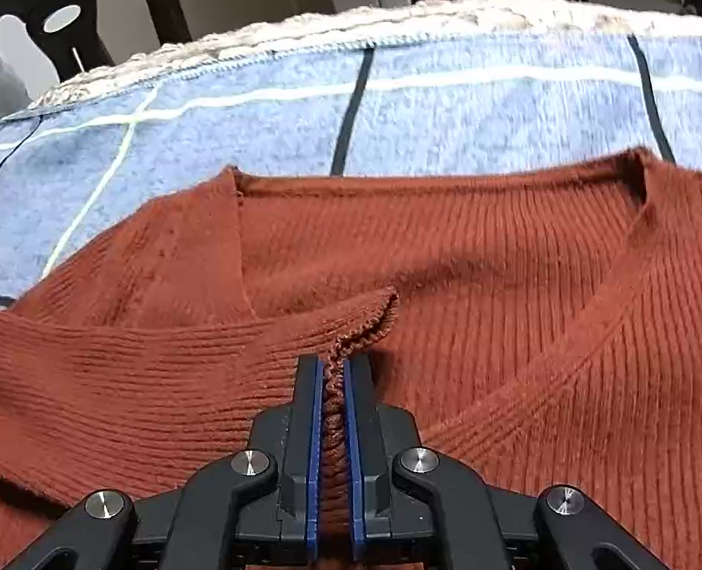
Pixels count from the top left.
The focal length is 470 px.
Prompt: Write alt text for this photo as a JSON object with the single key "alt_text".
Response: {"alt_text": "A black gripper with blue-lined jaws at the edge of a sleeve on a rust-red ribbed sweater, laid out on a blue checked cloth."}

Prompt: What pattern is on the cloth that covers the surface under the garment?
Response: It has widely spaced dark and pale lines crossing a lighter background.

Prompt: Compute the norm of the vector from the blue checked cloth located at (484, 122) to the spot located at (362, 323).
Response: Estimated: 0.117 m.

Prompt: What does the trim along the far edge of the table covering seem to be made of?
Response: Cream lace or crocheted thread

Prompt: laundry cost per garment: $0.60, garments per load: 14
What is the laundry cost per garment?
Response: The laundry cost per garment is $0.60.

